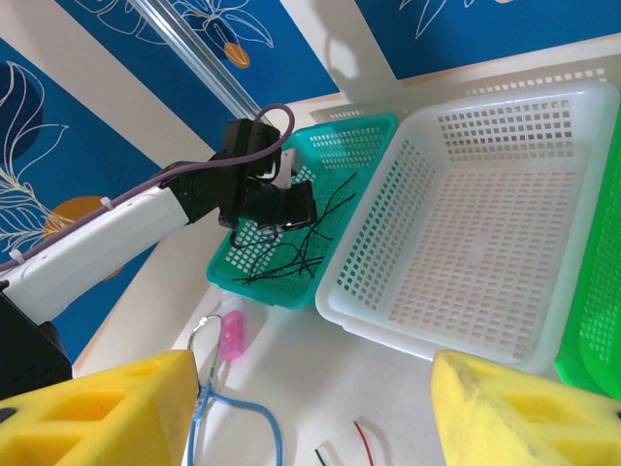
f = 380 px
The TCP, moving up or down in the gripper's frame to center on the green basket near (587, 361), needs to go 156 mm down.
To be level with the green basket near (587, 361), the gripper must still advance 158 mm.
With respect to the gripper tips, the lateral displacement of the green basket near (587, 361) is 221 mm to the right.
